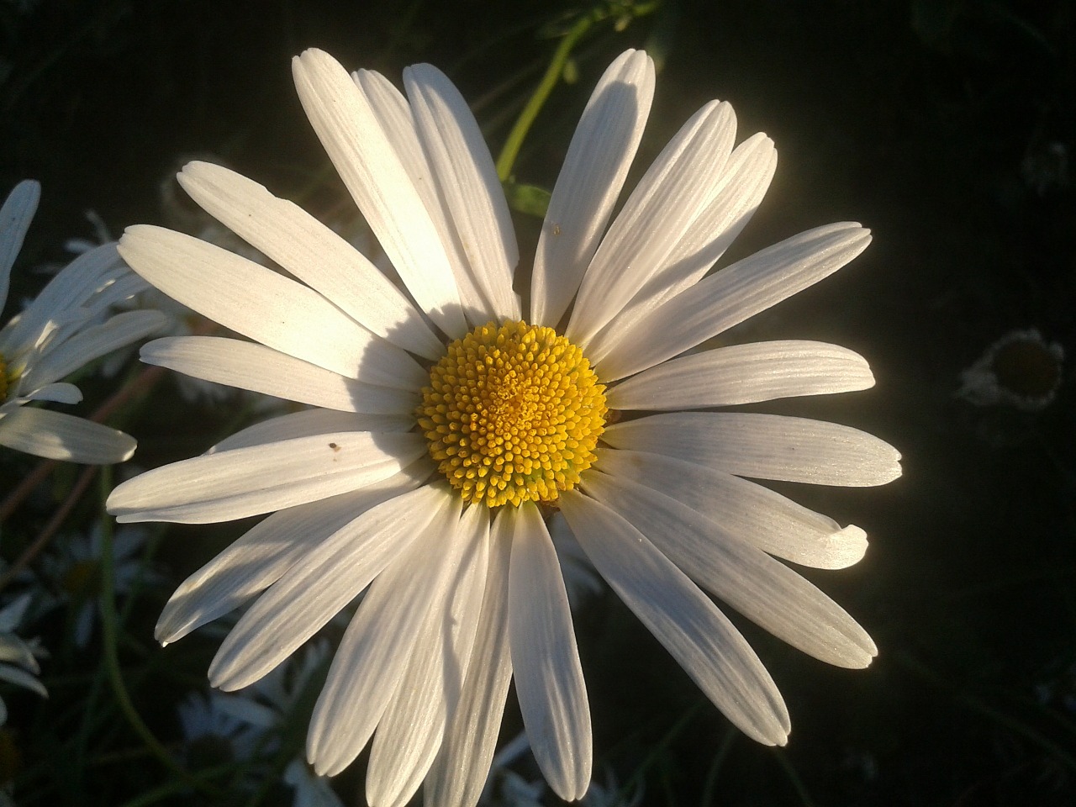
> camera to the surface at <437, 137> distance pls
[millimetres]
114
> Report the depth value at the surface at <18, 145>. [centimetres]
16
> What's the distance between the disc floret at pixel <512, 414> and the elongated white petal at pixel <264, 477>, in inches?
1
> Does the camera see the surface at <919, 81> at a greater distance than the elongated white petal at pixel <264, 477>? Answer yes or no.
yes
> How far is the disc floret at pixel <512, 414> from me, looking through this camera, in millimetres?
116
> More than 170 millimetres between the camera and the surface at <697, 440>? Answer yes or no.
no
